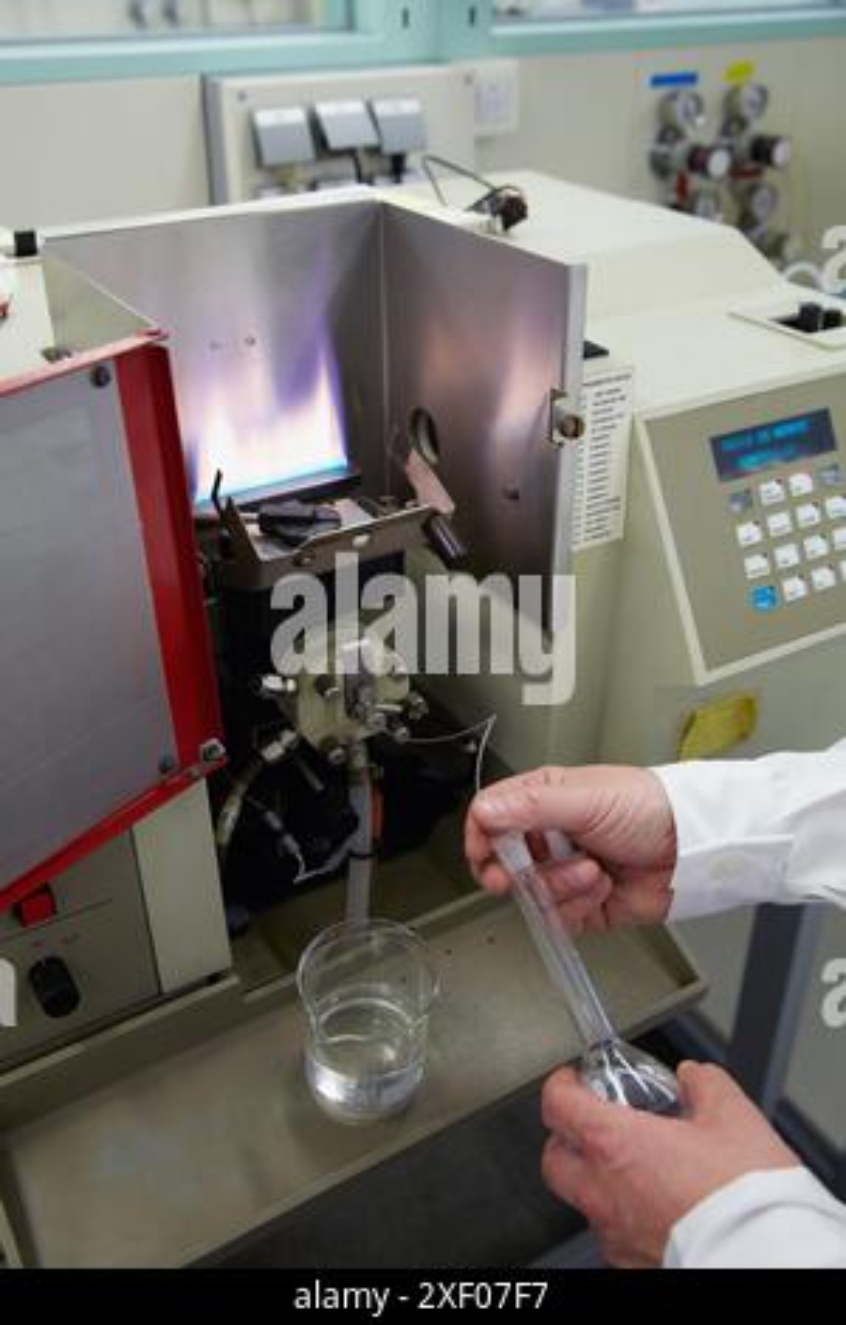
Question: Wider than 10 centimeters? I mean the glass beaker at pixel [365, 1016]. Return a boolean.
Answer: false

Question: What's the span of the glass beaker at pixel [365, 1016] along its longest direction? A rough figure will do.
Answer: 11 centimeters

